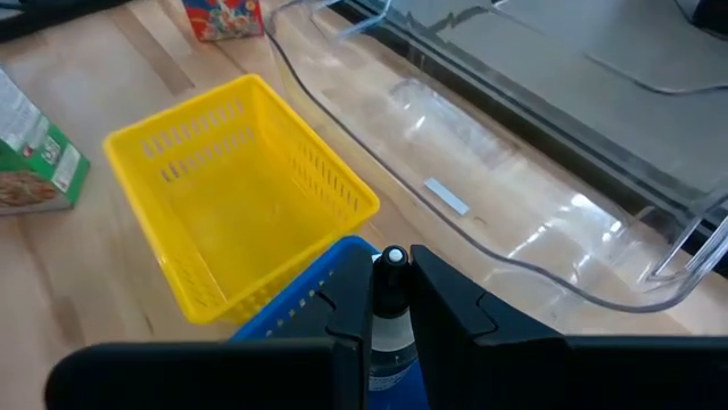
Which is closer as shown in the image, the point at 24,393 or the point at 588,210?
the point at 24,393

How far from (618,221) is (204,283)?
0.924 feet

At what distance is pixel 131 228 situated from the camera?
262 mm

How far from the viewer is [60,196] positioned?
10.25 inches

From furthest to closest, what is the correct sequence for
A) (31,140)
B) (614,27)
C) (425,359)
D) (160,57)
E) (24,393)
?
(614,27) → (160,57) → (31,140) → (24,393) → (425,359)

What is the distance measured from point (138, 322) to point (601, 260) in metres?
0.30

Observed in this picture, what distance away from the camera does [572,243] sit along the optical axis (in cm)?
25.4

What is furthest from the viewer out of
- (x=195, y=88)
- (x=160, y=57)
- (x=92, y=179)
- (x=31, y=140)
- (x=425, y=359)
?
(x=160, y=57)

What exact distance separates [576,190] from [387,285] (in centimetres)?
24.4

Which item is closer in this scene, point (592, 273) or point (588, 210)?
point (592, 273)

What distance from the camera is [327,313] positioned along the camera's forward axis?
0.07 meters

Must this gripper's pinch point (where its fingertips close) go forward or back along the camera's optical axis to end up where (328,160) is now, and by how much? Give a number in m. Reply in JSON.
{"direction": "forward", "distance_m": 0.118}

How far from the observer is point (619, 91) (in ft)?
1.00

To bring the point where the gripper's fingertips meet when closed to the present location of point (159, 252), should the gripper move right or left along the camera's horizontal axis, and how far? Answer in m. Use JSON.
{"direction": "left", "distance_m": 0.112}

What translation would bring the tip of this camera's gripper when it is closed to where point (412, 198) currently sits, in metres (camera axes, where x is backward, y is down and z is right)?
(-0.167, -0.022, 0.028)

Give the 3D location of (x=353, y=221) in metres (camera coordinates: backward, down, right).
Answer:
(-0.198, 0.009, -0.004)

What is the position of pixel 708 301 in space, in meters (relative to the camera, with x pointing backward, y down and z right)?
(-0.229, 0.061, 0.217)

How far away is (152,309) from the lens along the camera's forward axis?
22.9cm

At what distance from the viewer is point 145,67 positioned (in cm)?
37.1

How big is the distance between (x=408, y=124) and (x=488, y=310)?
267mm

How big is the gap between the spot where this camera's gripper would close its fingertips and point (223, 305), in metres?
0.10

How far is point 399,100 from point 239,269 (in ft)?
0.67

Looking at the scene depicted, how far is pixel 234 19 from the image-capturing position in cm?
37.7

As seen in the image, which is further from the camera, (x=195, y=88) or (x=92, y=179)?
(x=195, y=88)

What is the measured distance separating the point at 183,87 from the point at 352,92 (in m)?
0.16

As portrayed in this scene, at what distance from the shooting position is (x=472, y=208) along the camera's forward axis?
0.27 meters

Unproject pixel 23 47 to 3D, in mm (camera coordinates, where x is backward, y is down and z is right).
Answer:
(-392, -167, -360)
